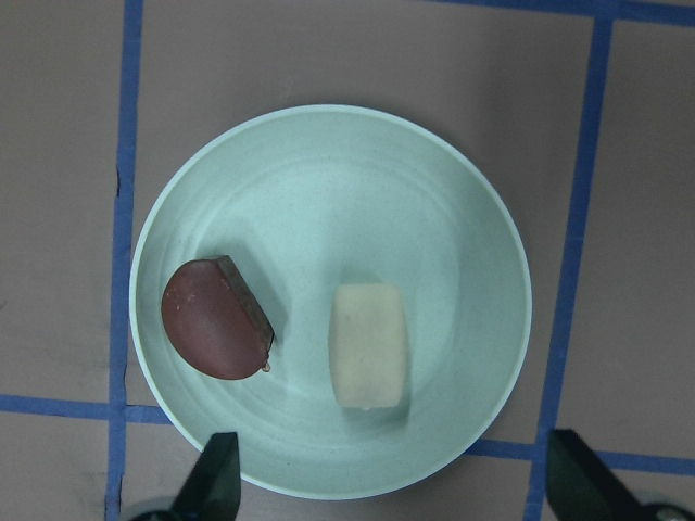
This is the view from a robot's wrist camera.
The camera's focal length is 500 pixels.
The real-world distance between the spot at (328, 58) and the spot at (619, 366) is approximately 0.227 m.
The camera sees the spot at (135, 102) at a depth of 0.264 m.
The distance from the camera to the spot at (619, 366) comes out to 0.274 m.
